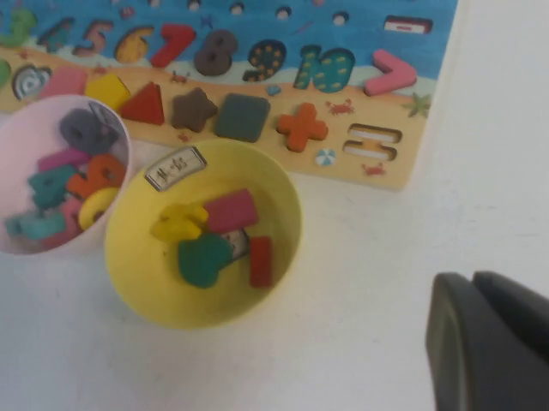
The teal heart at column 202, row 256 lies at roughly 33.4 cm from the camera.
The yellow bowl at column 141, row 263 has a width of 12.3 cm.
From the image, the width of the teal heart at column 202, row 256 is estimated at 3.2 cm.
